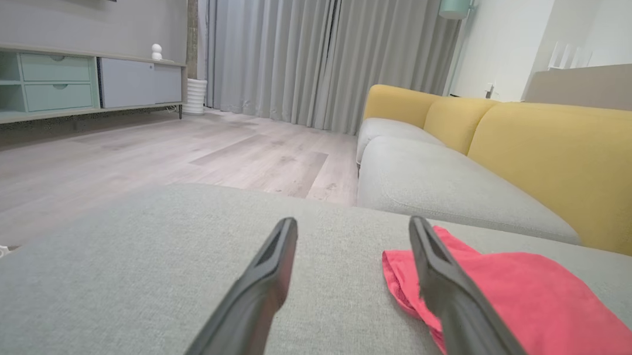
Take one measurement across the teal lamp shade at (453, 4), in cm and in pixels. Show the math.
Real size ≈ 31.6 cm
Edges: (440, 2), (473, 7)
Apparent size = √((473 - 440)² + (7 - 2)²) = 33 px
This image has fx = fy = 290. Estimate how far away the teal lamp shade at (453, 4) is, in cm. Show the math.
Depth = focal length × real size / apparent size = 290 × 31.6 / 33 = 277.7 cm
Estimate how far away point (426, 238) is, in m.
0.093
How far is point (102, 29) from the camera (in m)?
2.005
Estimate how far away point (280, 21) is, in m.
3.333
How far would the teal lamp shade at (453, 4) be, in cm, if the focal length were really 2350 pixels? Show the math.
Depth = focal length × real size / apparent size = 2350 × 31.6 / 33 = 2250.3 cm
